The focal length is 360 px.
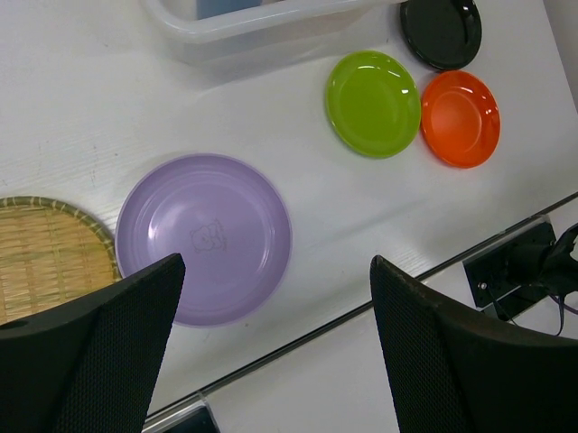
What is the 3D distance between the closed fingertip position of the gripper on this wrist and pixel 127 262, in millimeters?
291

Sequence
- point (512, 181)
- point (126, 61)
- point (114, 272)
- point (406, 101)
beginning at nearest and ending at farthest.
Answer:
point (114, 272), point (126, 61), point (406, 101), point (512, 181)

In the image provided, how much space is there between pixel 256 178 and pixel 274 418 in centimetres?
30.0

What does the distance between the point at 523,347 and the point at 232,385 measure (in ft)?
1.403

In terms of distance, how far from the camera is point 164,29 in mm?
311

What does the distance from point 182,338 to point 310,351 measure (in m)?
0.161

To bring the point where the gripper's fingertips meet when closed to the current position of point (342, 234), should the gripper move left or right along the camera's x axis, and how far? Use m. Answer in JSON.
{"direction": "right", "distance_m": 0.079}

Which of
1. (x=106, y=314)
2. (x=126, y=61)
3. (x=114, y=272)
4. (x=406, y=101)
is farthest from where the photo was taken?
(x=406, y=101)

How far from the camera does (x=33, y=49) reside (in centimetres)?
38.1

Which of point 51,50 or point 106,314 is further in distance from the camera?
point 51,50

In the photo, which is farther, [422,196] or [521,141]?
[521,141]

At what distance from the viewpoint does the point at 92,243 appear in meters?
0.378

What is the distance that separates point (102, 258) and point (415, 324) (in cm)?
37.0

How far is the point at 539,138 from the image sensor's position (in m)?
0.614

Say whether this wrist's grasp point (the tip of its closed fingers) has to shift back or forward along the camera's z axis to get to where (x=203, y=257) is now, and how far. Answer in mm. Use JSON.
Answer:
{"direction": "forward", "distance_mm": 275}

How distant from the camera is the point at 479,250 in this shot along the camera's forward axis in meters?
0.552

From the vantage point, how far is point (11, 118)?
0.371 metres

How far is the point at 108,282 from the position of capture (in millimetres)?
383

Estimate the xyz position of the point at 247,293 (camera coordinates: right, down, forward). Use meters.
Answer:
(-0.052, 0.091, 0.436)

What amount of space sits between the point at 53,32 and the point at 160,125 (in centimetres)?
14.7

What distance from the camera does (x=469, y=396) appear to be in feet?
0.223

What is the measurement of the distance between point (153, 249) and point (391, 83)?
39.7 centimetres

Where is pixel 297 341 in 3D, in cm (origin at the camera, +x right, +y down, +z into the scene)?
(1.1, 15.8, 45.9)

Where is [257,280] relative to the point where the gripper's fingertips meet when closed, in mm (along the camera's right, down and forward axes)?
(-33, 58, 292)

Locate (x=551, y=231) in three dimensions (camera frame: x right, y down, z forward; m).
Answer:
(0.445, 0.020, 0.596)

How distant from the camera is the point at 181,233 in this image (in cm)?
41.7

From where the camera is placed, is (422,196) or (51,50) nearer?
(51,50)
